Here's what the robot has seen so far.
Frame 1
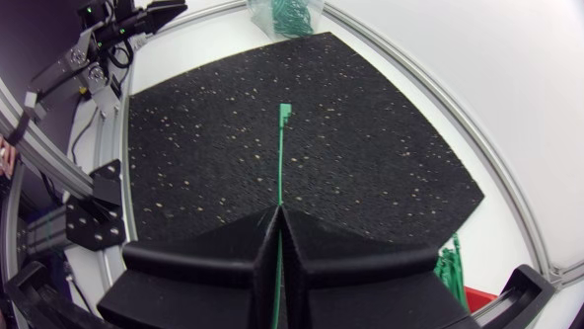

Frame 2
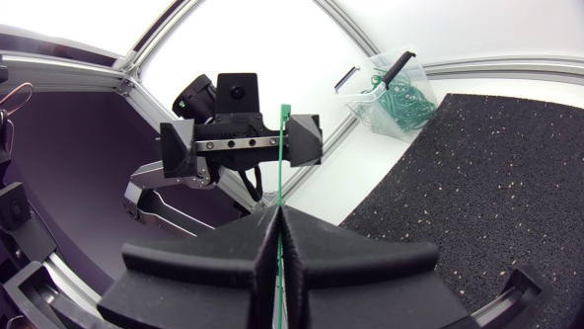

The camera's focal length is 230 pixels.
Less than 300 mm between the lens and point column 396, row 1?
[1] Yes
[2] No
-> 2
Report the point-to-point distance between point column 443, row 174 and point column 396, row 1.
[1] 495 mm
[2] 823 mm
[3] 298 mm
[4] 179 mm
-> 1
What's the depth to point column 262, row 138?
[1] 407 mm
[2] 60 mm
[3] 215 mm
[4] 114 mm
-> 3
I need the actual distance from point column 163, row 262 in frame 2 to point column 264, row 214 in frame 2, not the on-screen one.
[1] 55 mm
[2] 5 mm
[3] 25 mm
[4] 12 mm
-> 1
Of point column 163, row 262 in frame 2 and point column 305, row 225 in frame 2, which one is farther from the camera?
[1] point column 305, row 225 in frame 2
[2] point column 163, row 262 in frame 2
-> 1
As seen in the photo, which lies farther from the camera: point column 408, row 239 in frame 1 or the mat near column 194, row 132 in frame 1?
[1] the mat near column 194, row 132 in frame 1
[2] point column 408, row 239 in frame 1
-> 1
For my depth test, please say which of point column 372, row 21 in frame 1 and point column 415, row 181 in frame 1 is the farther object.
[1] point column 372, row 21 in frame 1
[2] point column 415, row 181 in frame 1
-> 1
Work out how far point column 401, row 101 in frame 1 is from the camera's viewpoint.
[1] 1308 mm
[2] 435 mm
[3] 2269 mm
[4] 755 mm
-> 2
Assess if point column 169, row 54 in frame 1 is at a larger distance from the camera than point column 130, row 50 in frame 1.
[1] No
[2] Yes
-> 2
